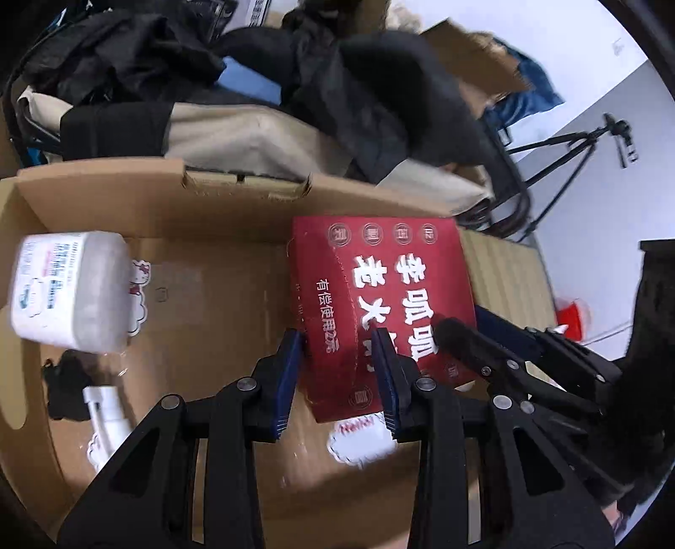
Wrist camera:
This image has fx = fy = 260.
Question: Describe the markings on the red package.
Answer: It has large white Chinese characters, with a row of small circled characters along its top edge.

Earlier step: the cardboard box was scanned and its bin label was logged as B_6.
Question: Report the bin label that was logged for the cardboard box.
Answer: B_6

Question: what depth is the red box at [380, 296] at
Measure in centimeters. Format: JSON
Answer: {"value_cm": 12.9}

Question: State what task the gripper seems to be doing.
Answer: It seems to be picking up an item from, or placing it into, a cardboard box.

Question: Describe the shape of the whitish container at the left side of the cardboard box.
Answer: It is a squat, blocky container with rounded corners.

